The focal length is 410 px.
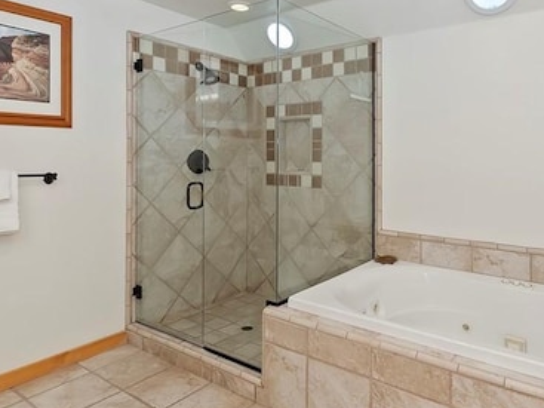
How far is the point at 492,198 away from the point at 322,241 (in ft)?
3.54

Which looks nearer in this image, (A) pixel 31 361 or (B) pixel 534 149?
(B) pixel 534 149

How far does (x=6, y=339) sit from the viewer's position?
8.03 feet

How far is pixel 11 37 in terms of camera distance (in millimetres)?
2279

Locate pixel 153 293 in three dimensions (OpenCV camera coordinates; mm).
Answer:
(-792, 596, 3014)

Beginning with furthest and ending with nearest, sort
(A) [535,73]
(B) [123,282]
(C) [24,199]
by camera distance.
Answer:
1. (B) [123,282]
2. (C) [24,199]
3. (A) [535,73]

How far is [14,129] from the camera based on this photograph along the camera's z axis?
234 cm

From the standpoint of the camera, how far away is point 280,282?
2.47m

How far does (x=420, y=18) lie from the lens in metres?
2.35

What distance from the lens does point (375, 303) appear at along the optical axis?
2.39 m

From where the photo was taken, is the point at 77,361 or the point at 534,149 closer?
the point at 534,149

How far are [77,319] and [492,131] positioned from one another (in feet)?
8.99

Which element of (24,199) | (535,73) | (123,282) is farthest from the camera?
(123,282)

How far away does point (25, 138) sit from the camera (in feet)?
7.82

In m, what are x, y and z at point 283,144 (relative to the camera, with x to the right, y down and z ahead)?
(0.09, -0.39, 2.57)

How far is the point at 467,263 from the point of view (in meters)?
2.38

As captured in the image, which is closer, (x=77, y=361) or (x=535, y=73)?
(x=535, y=73)

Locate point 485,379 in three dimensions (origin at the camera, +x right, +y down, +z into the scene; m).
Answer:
(0.75, 0.60, 1.40)

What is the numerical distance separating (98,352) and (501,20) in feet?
10.4

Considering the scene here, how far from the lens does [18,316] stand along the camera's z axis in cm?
248

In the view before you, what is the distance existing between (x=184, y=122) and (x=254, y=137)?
0.52 metres

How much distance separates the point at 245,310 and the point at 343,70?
177 centimetres

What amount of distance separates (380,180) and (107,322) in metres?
2.02
